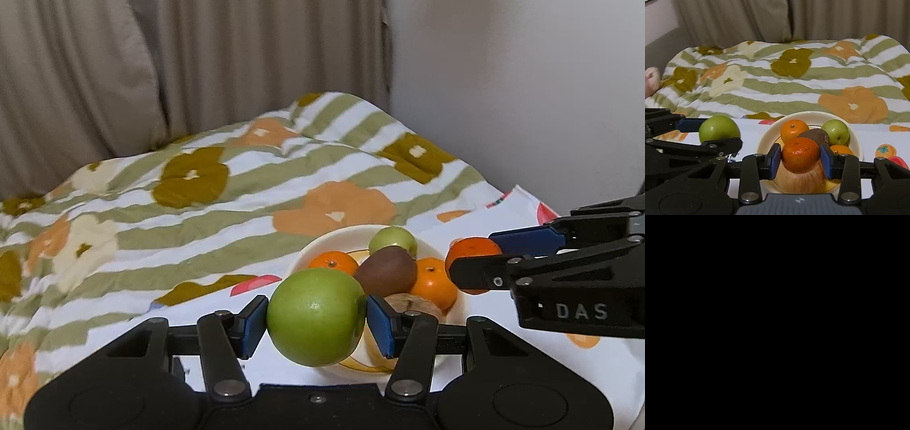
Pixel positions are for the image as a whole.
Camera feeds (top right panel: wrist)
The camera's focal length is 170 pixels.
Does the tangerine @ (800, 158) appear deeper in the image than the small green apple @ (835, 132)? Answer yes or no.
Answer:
No
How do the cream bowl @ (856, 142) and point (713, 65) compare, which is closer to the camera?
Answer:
cream bowl @ (856, 142)
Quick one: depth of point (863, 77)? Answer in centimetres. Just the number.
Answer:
70.2
